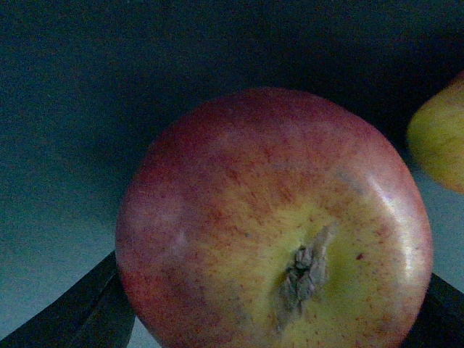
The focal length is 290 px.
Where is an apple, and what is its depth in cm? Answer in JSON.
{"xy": [275, 225], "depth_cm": 5.6}
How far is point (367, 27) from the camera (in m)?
0.124
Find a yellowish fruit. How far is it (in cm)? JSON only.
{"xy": [442, 130], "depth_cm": 10.1}
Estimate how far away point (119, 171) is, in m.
0.117
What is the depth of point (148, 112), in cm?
11.7
